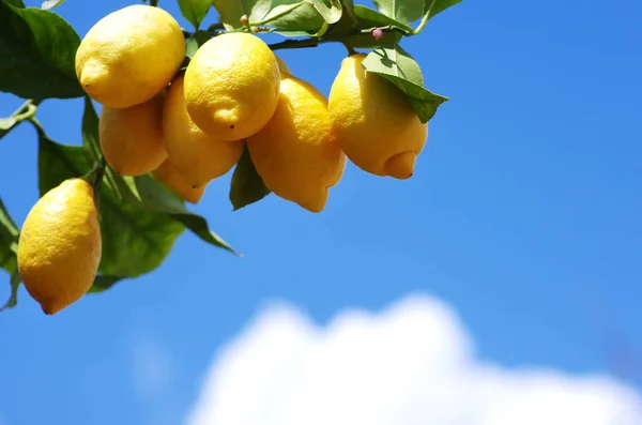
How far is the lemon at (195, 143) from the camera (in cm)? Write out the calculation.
Edges: (165, 96), (231, 168)
Real span ≈ 5.8 cm
Apparent span = √((231 − 165)² + (168 − 96)²) = 98 px
Focal length ≈ 1690 px
Distance = focal length × real span ÷ apparent span = 1690 × 5.8 ÷ 98 = 100.0 cm
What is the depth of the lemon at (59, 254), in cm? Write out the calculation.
Edges: (60, 183), (60, 311)
Real span ≈ 7.7 cm
Apparent span = 311 − 183 = 128 px
Distance = focal length × real span ÷ apparent span = 1690 × 7.7 ÷ 128 = 101.7 cm
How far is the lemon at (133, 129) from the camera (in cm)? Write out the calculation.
Edges: (164, 92), (121, 175)
Real span ≈ 5.7 cm
Apparent span = √((164 − 121)² + (175 − 92)²) = 93 px
Distance = focal length × real span ÷ apparent span = 1690 × 5.7 ÷ 93 = 103.6 cm
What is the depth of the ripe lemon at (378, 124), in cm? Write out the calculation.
Edges: (333, 81), (415, 165)
Real span ≈ 6.8 cm
Apparent span = √((415 − 333)² + (165 − 81)²) = 117 px
Distance = focal length × real span ÷ apparent span = 1690 × 6.8 ÷ 117 = 98.2 cm
